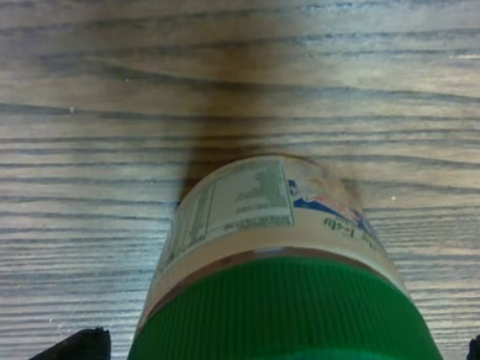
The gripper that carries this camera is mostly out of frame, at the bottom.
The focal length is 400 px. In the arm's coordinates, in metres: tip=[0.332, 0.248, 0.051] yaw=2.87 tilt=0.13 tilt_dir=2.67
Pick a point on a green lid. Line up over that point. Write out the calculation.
Green lid: at (288, 356)
Where the gripper would land: (270, 234)
Error right in the picture ≈ -0.004 m
Error up in the picture ≈ 0.024 m (measured parallel to the ground, though from here the point appears below the landing spot)
Picture right, in the arm's axes = (cos(yaw), sin(yaw)) = (cos(2.87), sin(2.87)) = (-0.963, 0.268)
Picture up, in the arm's axes = (-sin(yaw), cos(yaw)) = (-0.268, -0.963)
Move = error right × picture right + error up × picture up = -0.004 × (-0.963, 0.268) + 0.024 × (-0.268, -0.963) = (-0.003, -0.024) m
New position = tip + move = (0.332, 0.248) + (-0.003, -0.024) = (0.329, 0.224) m
Length of the move = √((-0.003)² + (-0.024)²) = 0.024 m
Lined up before the move (within 0.02 m)? 0.024 ≥ 0.02, so no
